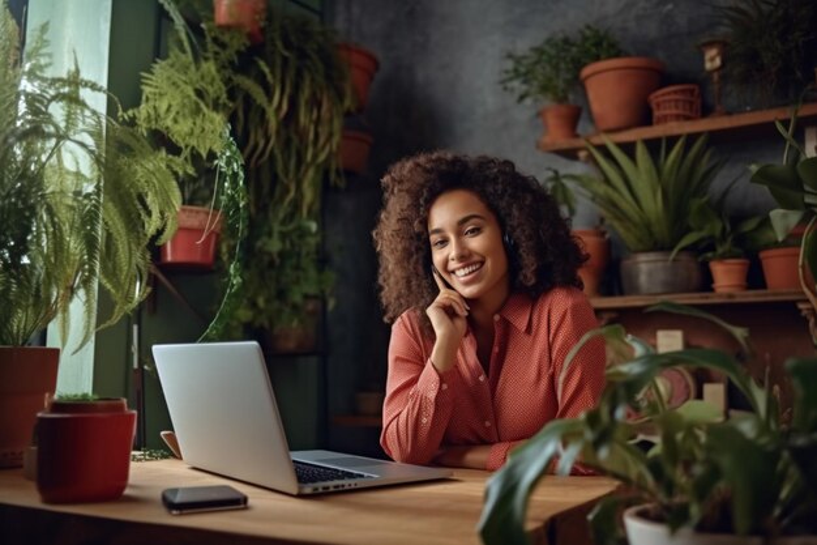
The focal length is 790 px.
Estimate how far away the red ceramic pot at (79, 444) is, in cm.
100.9
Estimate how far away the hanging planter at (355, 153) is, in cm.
308.8
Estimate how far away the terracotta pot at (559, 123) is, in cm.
286.1
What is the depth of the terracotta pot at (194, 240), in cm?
225.6
